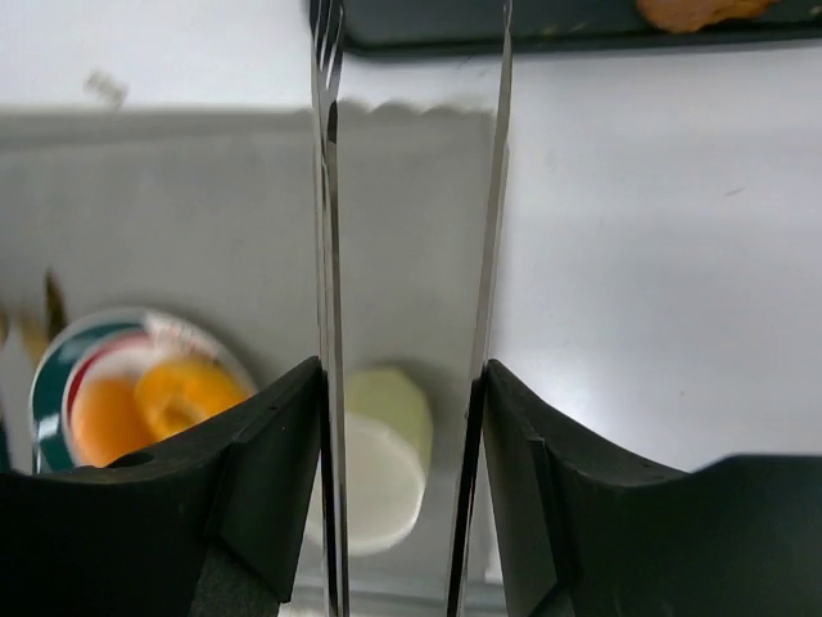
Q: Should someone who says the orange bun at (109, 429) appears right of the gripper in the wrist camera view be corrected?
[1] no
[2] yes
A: 2
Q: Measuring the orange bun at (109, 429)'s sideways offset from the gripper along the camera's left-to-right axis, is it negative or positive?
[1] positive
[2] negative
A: 2
